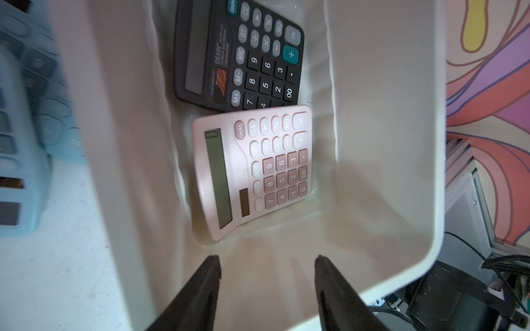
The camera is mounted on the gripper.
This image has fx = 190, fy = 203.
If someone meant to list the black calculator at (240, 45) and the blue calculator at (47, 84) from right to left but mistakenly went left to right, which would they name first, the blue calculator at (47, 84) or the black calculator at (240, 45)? the blue calculator
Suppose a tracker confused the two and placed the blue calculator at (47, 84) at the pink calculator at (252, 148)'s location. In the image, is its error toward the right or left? right
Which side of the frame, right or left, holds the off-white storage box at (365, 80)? right
